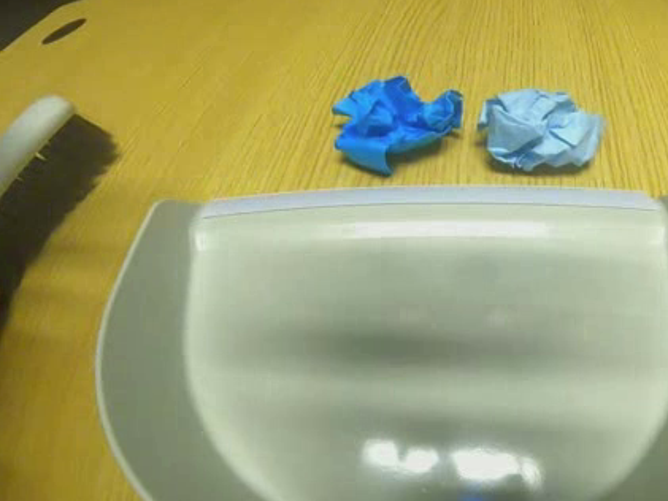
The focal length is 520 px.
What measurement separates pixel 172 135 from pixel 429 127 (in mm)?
149

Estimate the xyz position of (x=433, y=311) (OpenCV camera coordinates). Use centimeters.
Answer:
(3.4, 2.4, 17.1)

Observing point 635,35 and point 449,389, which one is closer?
point 449,389

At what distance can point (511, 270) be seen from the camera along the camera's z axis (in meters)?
0.171

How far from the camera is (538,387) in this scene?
0.492ft

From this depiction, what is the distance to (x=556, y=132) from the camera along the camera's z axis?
0.197 m

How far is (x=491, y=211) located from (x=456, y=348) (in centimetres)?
5.8

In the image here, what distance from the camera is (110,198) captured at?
0.846ft

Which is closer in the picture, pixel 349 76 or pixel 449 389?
pixel 449 389

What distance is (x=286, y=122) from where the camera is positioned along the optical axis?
0.863 feet

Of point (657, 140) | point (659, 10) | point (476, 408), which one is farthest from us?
point (659, 10)

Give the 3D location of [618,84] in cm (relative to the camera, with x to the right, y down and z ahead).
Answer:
(15.4, -11.9, 24.8)

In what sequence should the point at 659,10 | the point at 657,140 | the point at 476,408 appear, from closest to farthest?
the point at 476,408 → the point at 657,140 → the point at 659,10

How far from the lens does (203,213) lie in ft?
0.684

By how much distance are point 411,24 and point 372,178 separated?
6.53 inches

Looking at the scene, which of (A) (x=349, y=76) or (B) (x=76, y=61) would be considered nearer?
(A) (x=349, y=76)

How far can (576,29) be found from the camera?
29.0 cm

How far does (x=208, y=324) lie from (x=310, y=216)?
0.196 ft

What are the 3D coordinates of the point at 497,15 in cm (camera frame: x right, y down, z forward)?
(10.1, -19.4, 31.0)

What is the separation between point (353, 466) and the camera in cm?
15.0

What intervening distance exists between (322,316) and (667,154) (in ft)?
0.622

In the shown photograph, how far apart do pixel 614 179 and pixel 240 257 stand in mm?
167

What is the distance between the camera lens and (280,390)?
0.557 feet
